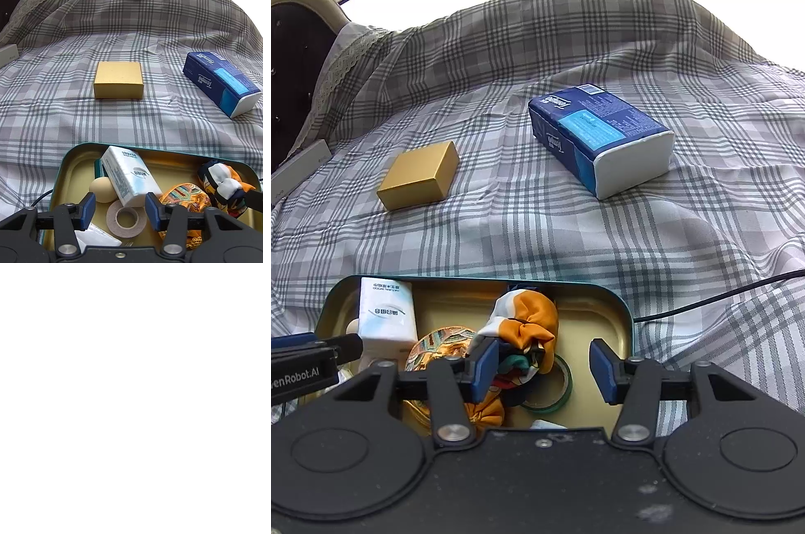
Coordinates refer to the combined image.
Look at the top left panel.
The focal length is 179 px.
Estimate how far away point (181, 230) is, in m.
0.072
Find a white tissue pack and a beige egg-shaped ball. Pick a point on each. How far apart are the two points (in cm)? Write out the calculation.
White tissue pack: pixel (129, 176), depth ≈ 19.3 cm
Beige egg-shaped ball: pixel (101, 190), depth ≈ 21.0 cm
Gap in the image plane ≈ 3.7 cm
Depth gap = 21.0 - 19.3 = 1.7 cm
Distance = √(gap in the image plane² + depth gap²) = √(3.7² + 1.7²) = 4.1 cm
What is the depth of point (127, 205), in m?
0.193
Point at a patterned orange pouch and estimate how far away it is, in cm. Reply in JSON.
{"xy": [186, 195], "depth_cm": 19.5}
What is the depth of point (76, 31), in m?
0.495
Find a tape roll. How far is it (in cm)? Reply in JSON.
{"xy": [126, 219], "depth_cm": 21.4}
